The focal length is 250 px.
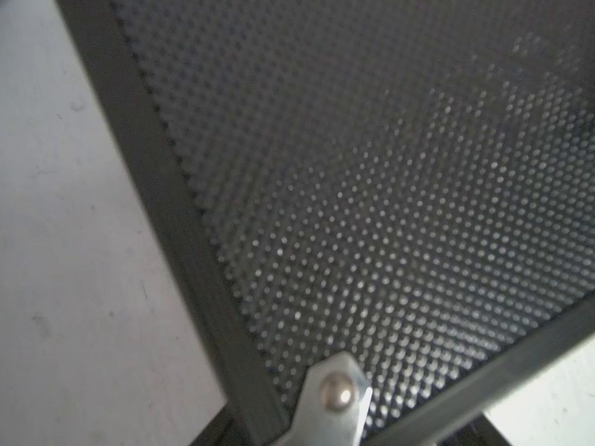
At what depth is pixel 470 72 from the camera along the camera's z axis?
3.29 inches

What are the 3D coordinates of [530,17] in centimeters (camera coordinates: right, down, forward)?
(8.9, -7.4, 8.7)

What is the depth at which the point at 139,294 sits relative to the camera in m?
0.097

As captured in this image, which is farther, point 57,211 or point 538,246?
point 57,211

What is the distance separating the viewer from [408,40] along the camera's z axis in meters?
0.084

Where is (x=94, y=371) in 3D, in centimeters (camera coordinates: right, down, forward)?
(-7.0, 4.9, 9.4)

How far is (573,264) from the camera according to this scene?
0.076m

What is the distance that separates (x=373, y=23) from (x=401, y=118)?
0.032 m

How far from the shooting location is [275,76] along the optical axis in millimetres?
78

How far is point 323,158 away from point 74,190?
93 mm

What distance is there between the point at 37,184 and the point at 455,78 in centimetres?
15.5

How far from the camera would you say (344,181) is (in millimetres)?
73

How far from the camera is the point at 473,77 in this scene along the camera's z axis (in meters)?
0.083

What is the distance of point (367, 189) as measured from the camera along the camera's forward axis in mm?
73

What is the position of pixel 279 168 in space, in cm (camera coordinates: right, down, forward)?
(-0.5, -1.5, 7.4)

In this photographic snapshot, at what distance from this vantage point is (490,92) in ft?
0.271

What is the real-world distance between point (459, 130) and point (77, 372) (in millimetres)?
153

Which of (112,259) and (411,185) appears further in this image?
(112,259)

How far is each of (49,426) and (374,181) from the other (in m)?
0.132

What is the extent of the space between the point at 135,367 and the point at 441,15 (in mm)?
160

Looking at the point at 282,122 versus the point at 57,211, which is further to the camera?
the point at 57,211
